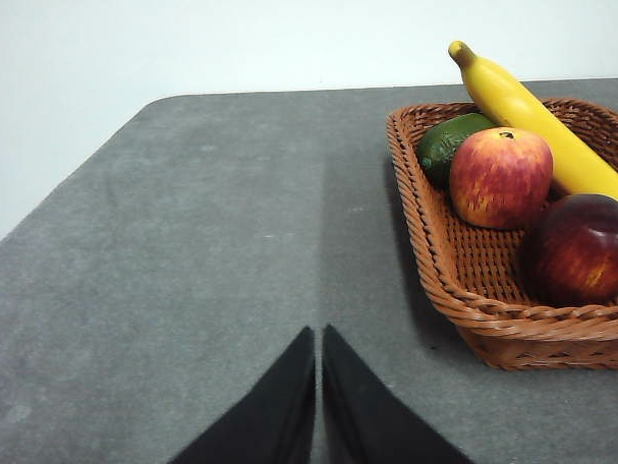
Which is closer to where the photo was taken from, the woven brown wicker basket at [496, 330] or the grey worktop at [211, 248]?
It's the woven brown wicker basket.
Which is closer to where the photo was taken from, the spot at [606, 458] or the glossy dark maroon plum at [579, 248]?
It's the spot at [606, 458].
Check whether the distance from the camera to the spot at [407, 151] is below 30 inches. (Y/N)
Y
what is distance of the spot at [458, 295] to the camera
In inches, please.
About 8.5 inches.
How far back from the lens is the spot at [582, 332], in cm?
19.7 centimeters, roughly.
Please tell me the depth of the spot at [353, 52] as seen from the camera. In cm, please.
67.2 centimeters.
